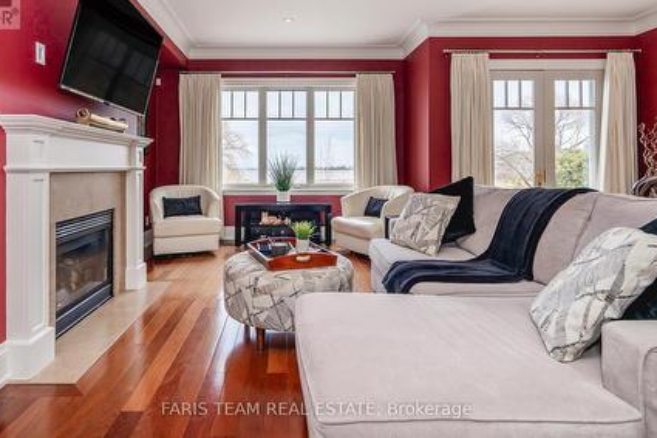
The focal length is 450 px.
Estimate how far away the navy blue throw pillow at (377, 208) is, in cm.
556.6
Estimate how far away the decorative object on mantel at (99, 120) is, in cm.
295.6
